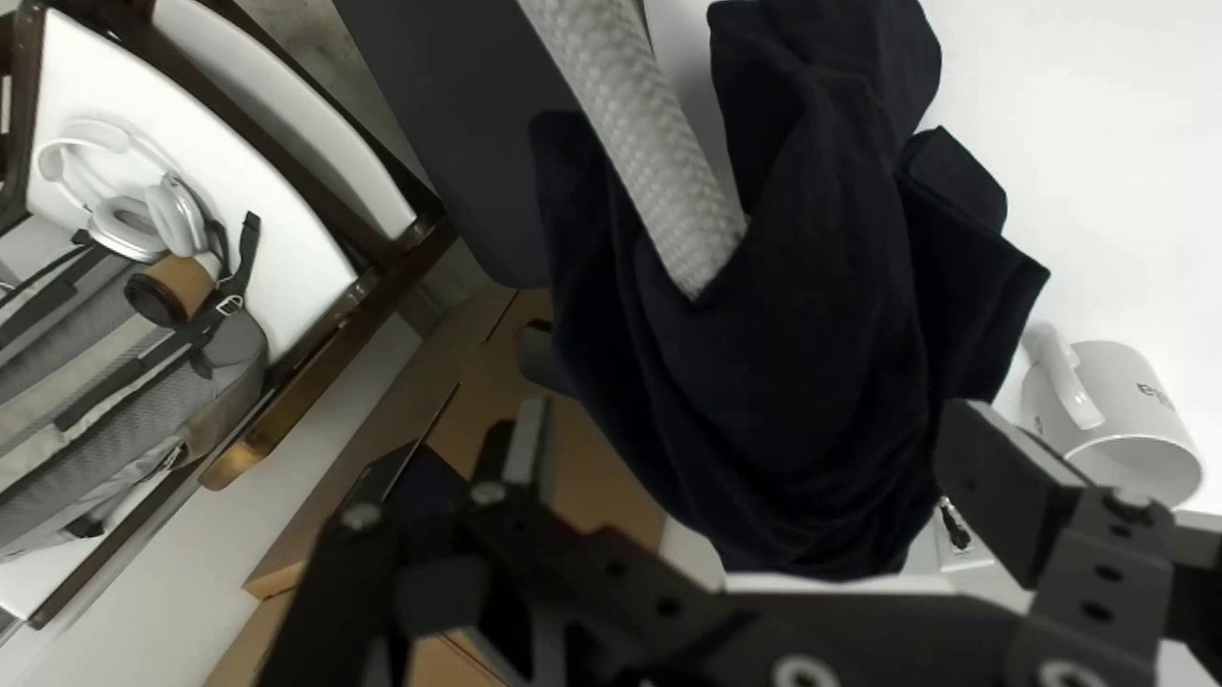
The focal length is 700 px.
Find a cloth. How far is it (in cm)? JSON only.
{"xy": [761, 392], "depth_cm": 17.9}
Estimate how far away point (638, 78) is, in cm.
15.2
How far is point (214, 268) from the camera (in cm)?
93.4
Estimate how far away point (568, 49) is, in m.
0.149
